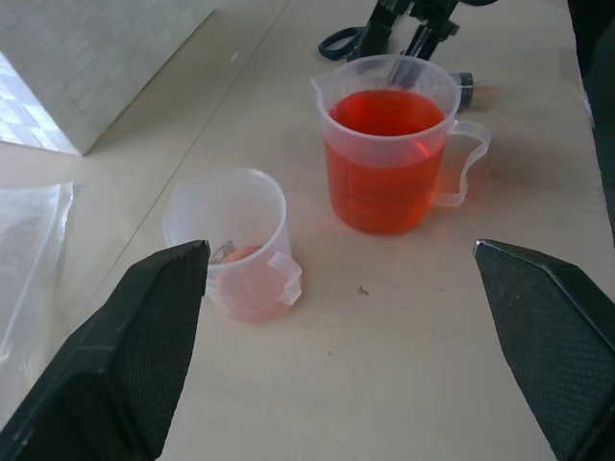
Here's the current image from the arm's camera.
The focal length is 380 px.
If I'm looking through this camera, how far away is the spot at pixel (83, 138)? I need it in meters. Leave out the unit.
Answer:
0.371
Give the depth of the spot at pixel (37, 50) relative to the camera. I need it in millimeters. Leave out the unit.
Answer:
309
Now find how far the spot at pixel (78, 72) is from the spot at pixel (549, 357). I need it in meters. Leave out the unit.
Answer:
0.416
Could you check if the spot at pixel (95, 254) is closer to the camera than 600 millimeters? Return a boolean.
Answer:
True
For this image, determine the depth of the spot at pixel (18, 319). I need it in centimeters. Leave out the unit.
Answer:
27.1
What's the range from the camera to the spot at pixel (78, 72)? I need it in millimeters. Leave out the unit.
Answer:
347
